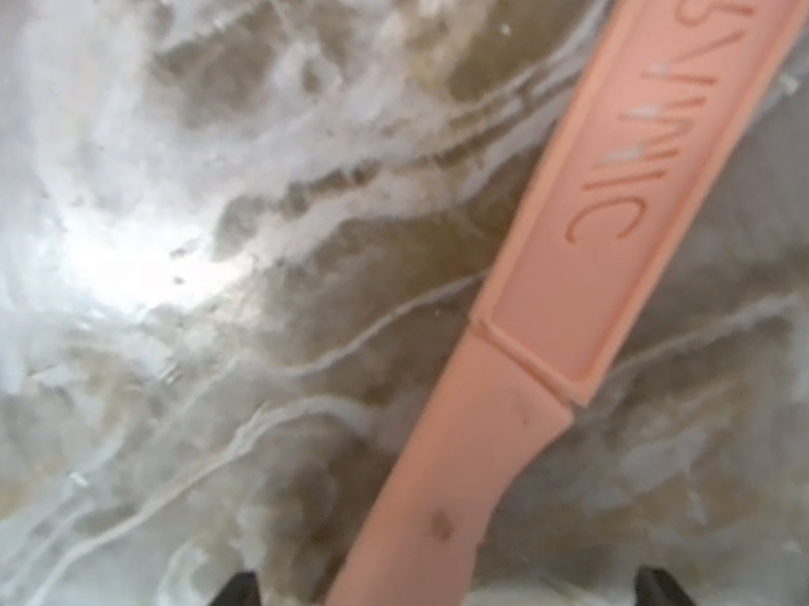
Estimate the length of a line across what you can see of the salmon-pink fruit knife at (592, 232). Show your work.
Physical size ≈ 1.8 cm
Endpoints: (525, 194), (661, 271)
Size in pixels = √((661 − 525)² + (271 − 194)²) = 156 px
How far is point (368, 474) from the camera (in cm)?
9.5
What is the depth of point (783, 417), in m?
0.092
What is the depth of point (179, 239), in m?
0.083
